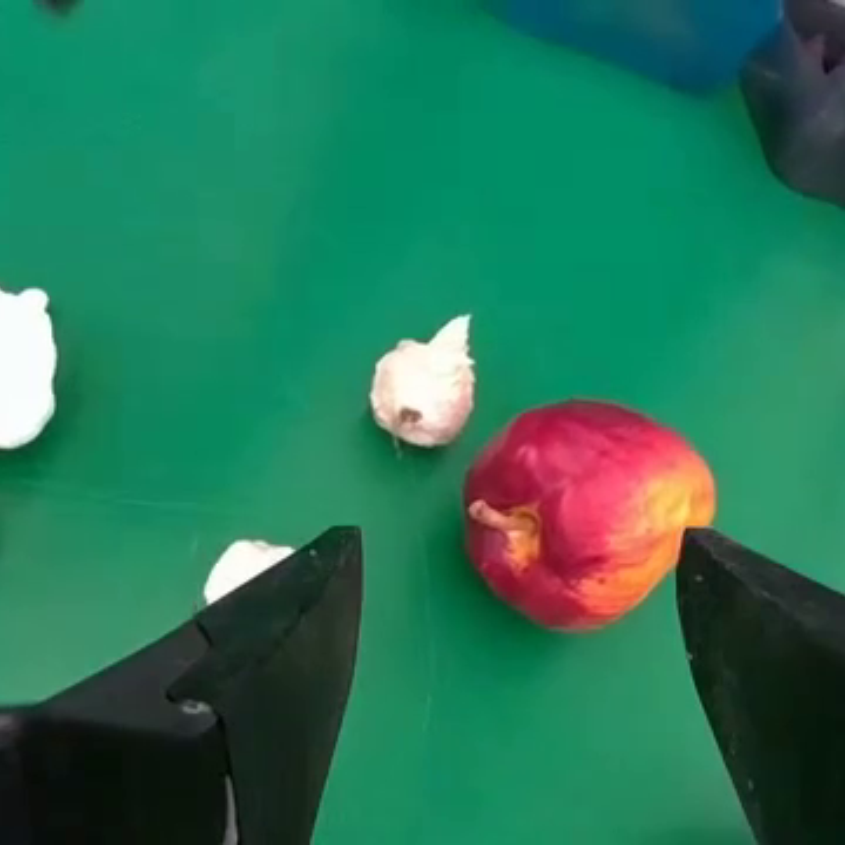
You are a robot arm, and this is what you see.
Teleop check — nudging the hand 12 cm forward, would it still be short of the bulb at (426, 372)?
Yes.
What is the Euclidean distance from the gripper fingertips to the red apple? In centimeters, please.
Approx. 12.6 cm.
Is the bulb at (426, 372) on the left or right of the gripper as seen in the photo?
Left.
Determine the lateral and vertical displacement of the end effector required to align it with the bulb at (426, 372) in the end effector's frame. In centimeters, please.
1.2 cm left and 2.1 cm down.
